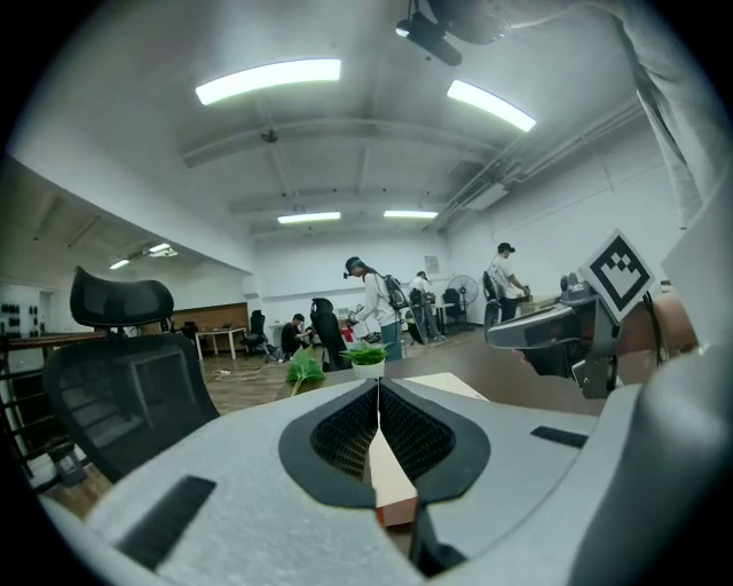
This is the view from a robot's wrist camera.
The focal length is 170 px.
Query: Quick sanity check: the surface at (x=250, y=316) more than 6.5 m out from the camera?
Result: no
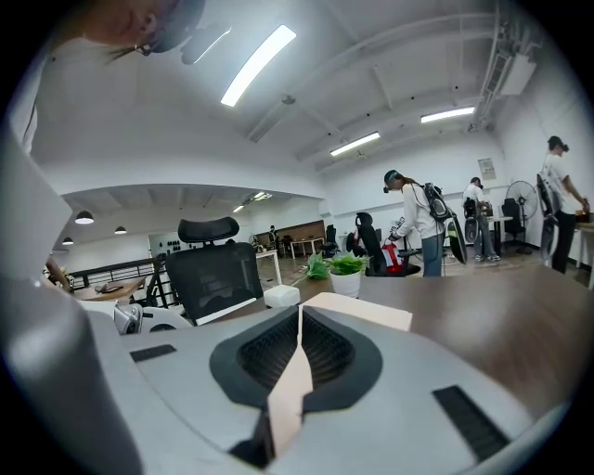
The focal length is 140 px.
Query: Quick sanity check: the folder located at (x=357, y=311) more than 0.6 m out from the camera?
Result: no
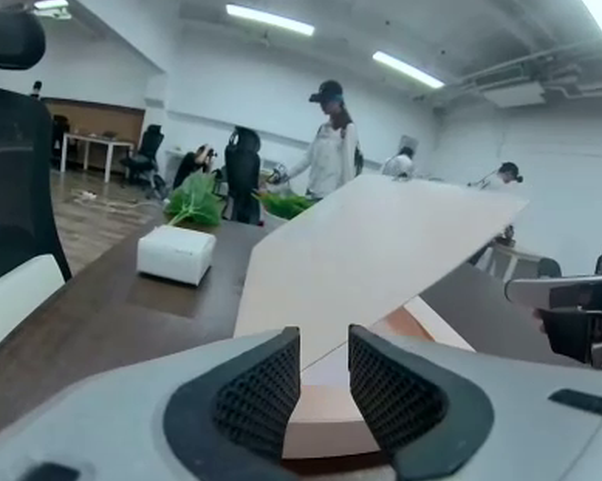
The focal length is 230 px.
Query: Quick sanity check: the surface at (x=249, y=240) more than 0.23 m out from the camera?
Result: yes
